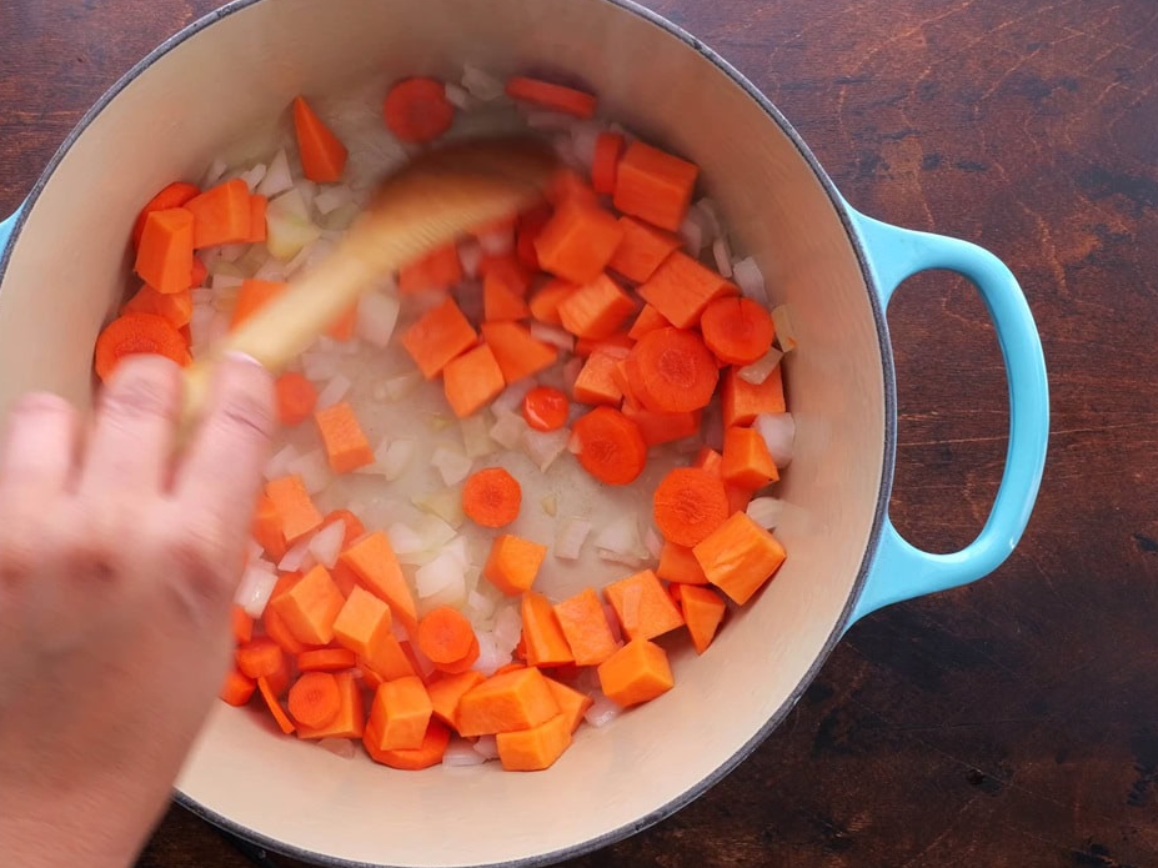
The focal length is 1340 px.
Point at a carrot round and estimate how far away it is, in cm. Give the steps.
Location: (138, 341)
Endpoints: (94, 347), (180, 335)
Size in the image = √((180 - 94)² + (347 - 335)²) = 87 px
Physical size ≈ 2.8 cm
Distance = focal length · physical size / size in the image = 1340 · 2.8 / 87 = 43.1 cm
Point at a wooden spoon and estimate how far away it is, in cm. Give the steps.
Location: (386, 242)
Endpoints: (183, 410), (536, 140)
Size in the image = √((536 - 183)² + (410 - 140)²) = 444 px
Physical size ≈ 14.1 cm
Distance = focal length · physical size / size in the image = 1340 · 14.1 / 444 = 42.6 cm
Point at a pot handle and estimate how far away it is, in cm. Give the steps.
Location: (1024, 415)
Endpoints: (962, 582), (965, 241)
Size in the image = √((965 - 962)² + (582 - 241)²) = 341 px
Physical size ≈ 9.0 cm
Distance = focal length · physical size / size in the image = 1340 · 9.0 / 341 = 35.4 cm
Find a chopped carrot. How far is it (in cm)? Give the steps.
Location: (685, 289)
Endpoints: (636, 292), (738, 287)
Size in the image = √((738 - 636)² + (292 - 287)²) = 102 px
Physical size ≈ 3.3 cm
Distance = focal length · physical size / size in the image = 1340 · 3.3 / 102 = 43.4 cm
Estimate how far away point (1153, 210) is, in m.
0.416
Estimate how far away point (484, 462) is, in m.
0.443
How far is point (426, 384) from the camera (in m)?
0.446
